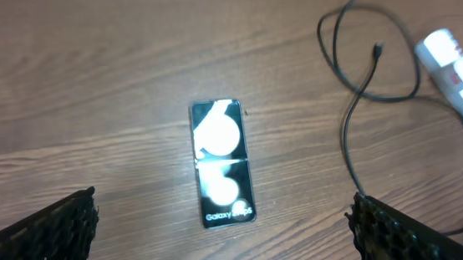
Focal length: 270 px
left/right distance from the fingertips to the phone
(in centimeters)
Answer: Looks like 0.9cm left.
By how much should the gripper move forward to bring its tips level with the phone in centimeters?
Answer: Approximately 24.0cm.
